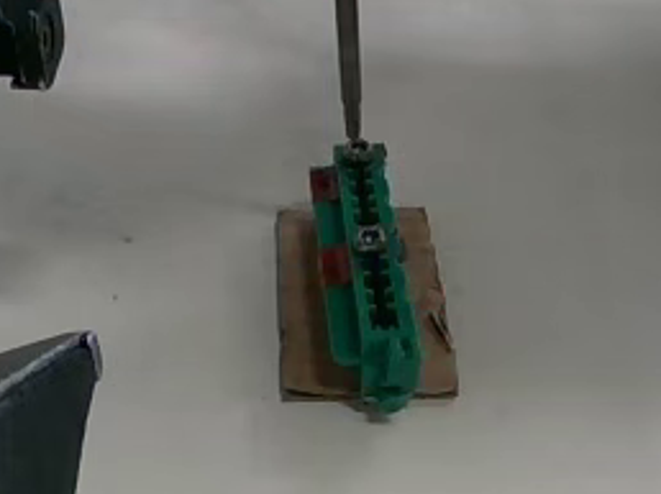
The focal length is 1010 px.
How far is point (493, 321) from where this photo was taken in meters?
0.168

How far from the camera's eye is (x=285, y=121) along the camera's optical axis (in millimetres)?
199

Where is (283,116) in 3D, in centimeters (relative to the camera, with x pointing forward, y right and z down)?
(20.0, -0.9, -2.6)

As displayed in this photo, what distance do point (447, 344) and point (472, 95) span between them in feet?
0.219

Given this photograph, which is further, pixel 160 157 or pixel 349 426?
pixel 160 157

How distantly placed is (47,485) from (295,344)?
0.245 feet

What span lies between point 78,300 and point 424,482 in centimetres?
6.4

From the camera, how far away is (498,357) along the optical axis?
163mm

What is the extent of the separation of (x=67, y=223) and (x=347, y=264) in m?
0.052

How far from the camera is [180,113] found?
0.652ft

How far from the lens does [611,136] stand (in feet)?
0.661

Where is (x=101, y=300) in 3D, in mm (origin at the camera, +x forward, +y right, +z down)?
(167, -38, 9)

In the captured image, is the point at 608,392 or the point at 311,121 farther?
the point at 311,121

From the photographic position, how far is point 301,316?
163 millimetres

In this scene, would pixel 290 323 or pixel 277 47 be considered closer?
pixel 290 323

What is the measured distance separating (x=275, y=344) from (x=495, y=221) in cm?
4.9

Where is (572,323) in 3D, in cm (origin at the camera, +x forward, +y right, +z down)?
(16.8, 4.1, 1.3)

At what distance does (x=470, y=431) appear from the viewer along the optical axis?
0.501 feet

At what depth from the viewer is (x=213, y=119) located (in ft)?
0.650

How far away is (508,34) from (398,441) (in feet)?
0.358

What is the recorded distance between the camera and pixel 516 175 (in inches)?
7.56
